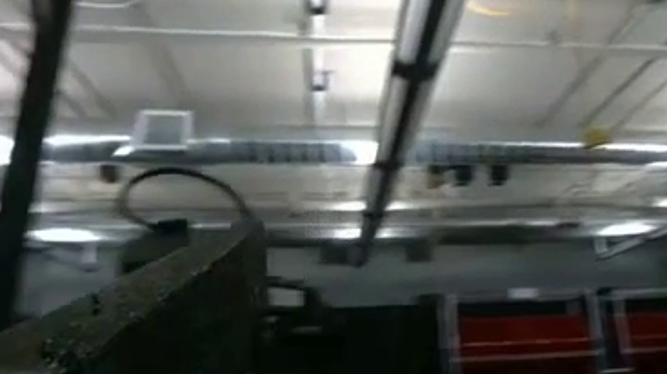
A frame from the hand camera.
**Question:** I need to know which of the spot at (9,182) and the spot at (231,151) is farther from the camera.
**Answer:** the spot at (231,151)

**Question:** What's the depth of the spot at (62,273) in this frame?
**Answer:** 15.0 feet

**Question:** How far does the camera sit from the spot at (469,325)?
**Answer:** 14.1 feet

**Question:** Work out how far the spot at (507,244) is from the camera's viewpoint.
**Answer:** 14.8 feet

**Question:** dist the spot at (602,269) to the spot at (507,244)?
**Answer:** 2.6 feet

